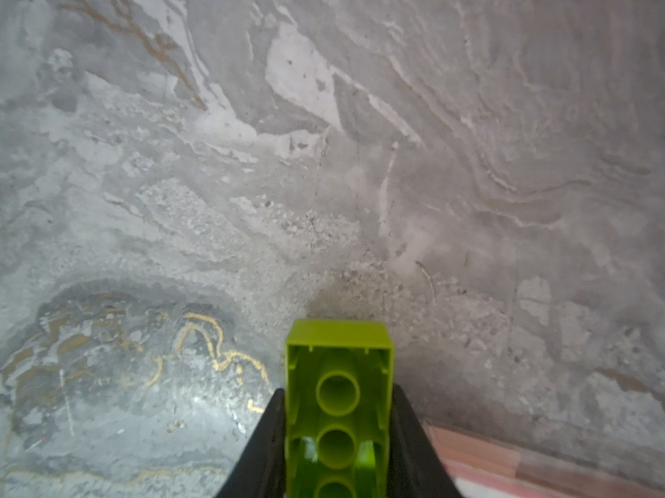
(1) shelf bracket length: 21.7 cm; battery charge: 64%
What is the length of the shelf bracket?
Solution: 21.7 cm
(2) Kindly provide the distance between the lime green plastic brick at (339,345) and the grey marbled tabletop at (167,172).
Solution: 84 millimeters
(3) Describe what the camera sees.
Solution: A lime green plastic toy brick is held between dark gripper fingers, with its hollow underside and round tubes showing. Behind it is a grey marbled surface with white and gold-brown veins. A pinkish, pale-edged object is partly visible in the bottom right corner.
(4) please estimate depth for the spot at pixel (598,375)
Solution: 102 millimeters
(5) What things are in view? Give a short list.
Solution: Green toy brick, dark gripper fingers, marbled surface, pinkish object
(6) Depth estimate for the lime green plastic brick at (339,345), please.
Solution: 80 millimeters
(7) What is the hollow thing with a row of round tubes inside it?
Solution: A plastic toy building brick
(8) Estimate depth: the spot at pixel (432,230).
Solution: 100 millimeters
